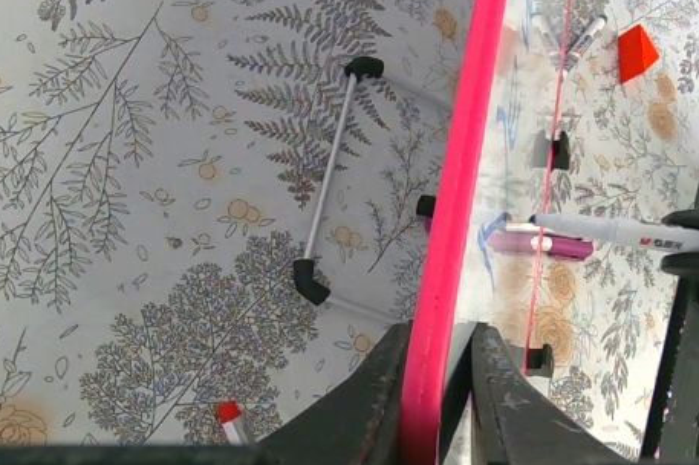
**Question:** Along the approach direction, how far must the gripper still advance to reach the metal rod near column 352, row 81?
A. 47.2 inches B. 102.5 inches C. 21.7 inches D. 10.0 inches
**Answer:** D

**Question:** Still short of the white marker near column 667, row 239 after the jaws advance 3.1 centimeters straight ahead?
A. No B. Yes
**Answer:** B

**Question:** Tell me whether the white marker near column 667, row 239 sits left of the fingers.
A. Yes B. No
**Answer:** B

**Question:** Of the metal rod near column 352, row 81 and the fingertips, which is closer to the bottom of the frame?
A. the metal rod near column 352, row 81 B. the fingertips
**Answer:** B

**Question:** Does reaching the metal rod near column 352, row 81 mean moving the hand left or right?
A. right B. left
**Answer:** B

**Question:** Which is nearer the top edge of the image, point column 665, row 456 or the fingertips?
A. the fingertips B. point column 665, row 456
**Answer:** A

